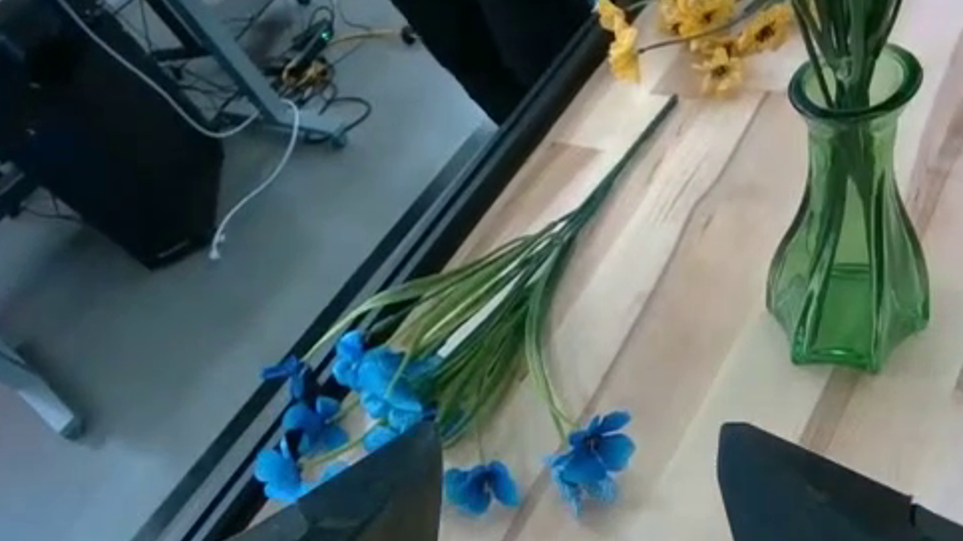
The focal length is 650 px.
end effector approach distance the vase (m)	0.145
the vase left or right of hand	right
